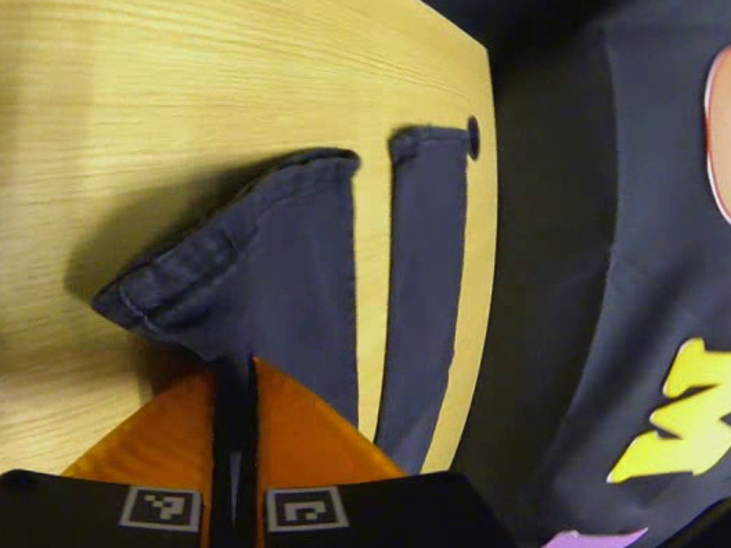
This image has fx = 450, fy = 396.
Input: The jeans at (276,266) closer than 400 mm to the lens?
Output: Yep.
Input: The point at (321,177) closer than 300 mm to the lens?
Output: Yep.
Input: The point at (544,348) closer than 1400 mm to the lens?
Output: Yep.
